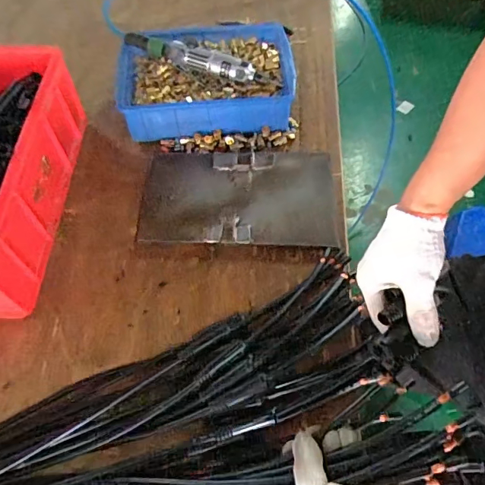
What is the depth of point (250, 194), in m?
0.693
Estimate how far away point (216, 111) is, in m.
0.735
